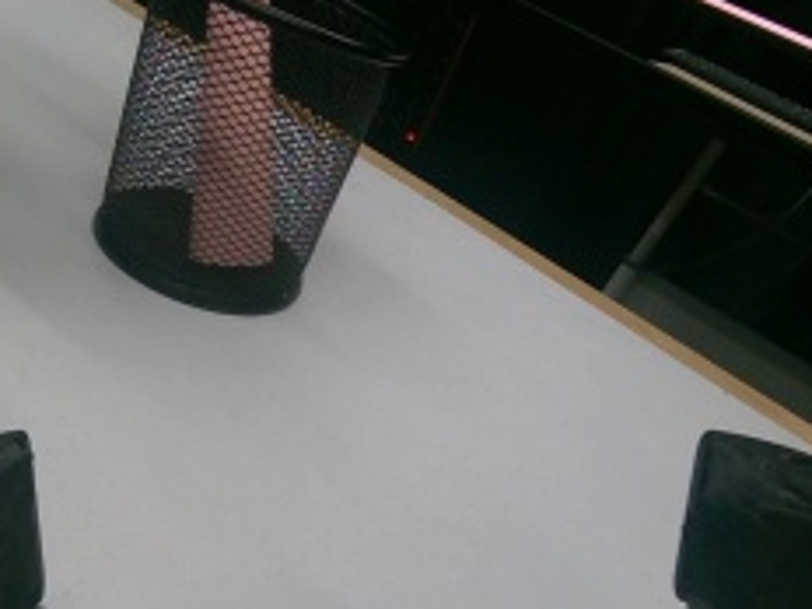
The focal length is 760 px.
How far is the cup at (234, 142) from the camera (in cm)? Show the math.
Actual size ≈ 7.7 cm
Edge pixels: (124, 115), (348, 171)
Size in pixels = √((348 − 124)² + (171 − 115)²) = 231 px
Distance = focal length × actual size / size in pixels = 760 × 7.7 / 231 = 25.3 cm
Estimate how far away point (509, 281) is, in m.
0.40
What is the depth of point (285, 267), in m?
0.28
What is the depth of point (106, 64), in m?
0.44
